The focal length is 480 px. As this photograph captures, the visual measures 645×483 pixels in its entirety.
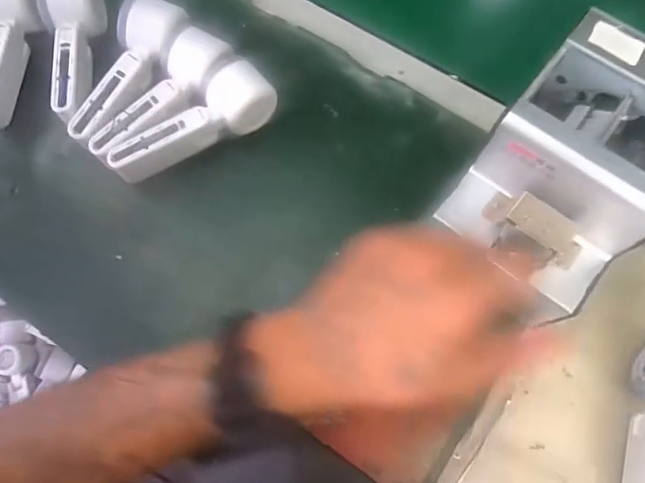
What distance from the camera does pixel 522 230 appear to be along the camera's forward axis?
35.0 cm

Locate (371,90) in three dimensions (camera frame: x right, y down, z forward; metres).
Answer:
(0.049, -0.153, 0.490)

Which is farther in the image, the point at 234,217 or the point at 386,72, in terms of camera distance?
the point at 386,72

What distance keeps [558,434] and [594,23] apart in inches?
12.36

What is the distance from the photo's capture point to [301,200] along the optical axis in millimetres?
444

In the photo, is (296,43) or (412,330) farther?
(296,43)

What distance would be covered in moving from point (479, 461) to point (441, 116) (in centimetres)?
31.2

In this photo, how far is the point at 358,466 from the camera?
34.9 centimetres

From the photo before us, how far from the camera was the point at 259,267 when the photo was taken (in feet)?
1.43

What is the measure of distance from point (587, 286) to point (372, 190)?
0.19m

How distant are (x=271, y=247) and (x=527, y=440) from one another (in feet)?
0.87

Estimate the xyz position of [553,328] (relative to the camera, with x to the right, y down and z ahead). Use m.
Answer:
(0.195, 0.074, 0.420)

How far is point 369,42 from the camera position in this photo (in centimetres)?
51.3

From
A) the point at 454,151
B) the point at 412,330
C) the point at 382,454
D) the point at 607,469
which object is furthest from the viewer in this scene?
the point at 454,151

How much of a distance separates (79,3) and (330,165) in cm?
30.0

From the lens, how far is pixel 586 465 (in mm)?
391

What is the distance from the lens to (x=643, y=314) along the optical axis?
1.402 ft

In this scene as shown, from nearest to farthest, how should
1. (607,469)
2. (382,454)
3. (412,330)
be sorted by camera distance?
(412,330) → (382,454) → (607,469)

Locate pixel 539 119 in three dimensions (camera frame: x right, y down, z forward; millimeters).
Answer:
(145, -82, 332)

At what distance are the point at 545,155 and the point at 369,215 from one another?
0.538 feet

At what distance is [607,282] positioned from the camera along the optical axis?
42.9cm

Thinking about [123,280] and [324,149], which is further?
[324,149]

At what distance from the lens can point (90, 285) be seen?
0.42 meters
